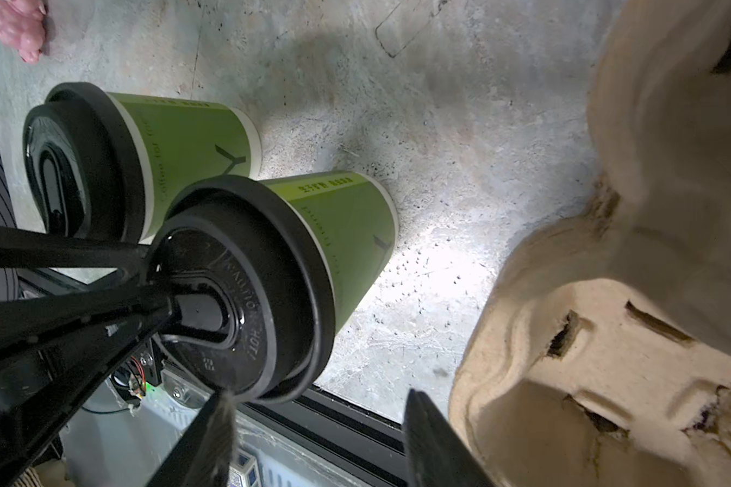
[request] Swinging the camera to the right, is the coffee cup at column 185, row 141 lost from view later or earlier than the middle of the current shot?
[reply] Earlier
[request] Judging sizes from this photo as if everything were the same distance away, would you underestimate or overestimate the size of the coffee cup at column 185, row 141 relative to the black lid at column 276, row 277?
[reply] Underestimate
[request] When packing items in order from the camera's right side to its left side, would the gripper be packed before the coffee cup at column 185, row 141?
[reply] Yes
[request] If a scanner read this picture from top to bottom, which of the coffee cup at column 185, row 141 or the black lid at column 276, row 277 would get scanned last?
[reply] The black lid
